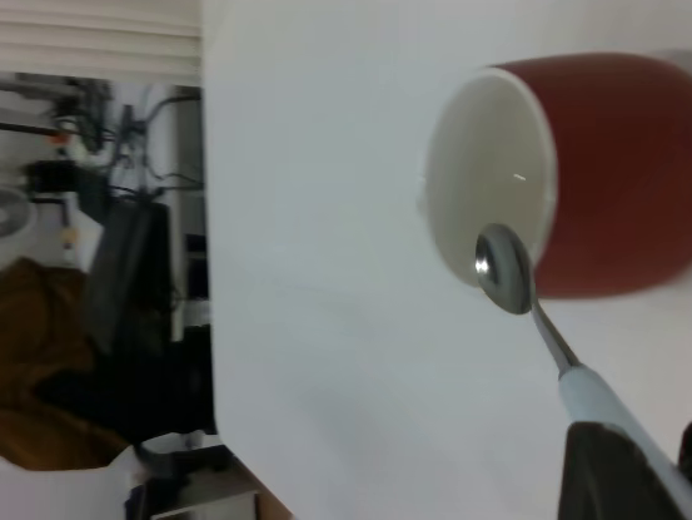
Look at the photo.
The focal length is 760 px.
Prompt: Report the point-to-point distance between point (x=184, y=326) and point (x=681, y=189). I need it in centimeters.
Response: around 118.0 cm

Prompt: I'd like the distance from the camera to point (x=469, y=470). I need it in centimeters.
Response: around 44.5 cm

Prompt: Camera-to-point (x=402, y=406) range, in centimeters?
Response: around 50.8 cm

Prompt: What's the depth to point (x=68, y=221), in centimeters?
Response: around 261.8 cm

Prompt: Does point (x=184, y=326) fall at a range of less than 200 cm from the camera? Return a boolean.
Response: true

Prompt: Need depth of point (x=367, y=150) from the camera. I need it in centimeters.
Response: around 52.7 cm

Prompt: Work out how far point (x=681, y=189) is from the camera's viewpoint. I need it in centimeters.
Response: around 25.8 cm

Prompt: Checking: how far is point (x=469, y=470) from point (x=402, y=406), in centimeters?
Response: around 7.6 cm

